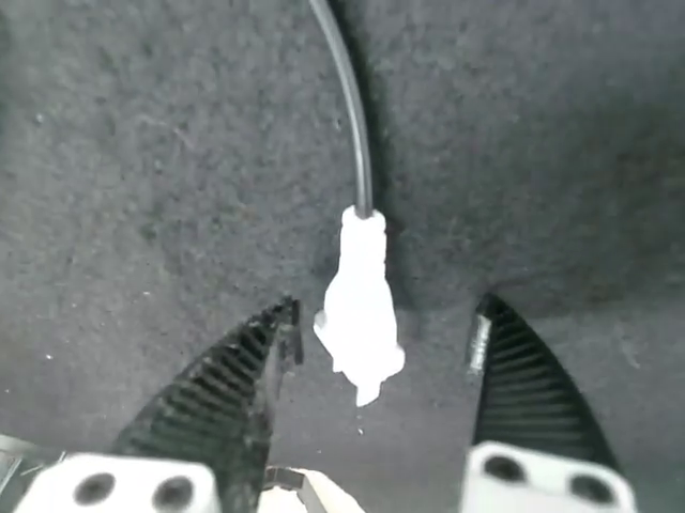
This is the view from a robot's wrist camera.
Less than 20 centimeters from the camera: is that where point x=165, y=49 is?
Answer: Yes
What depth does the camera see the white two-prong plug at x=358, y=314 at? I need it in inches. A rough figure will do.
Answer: About 4 inches
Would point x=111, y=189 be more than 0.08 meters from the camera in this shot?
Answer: Yes
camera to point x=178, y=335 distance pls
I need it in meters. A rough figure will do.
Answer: About 0.15 meters
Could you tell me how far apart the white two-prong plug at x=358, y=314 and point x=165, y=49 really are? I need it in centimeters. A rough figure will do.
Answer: About 7 centimeters
